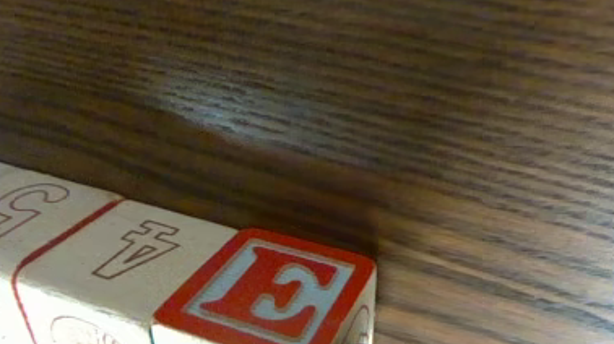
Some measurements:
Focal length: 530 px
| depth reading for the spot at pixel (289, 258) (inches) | 4.0 |
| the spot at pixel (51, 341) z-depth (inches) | 4.2 |
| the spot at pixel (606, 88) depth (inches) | 2.8 |
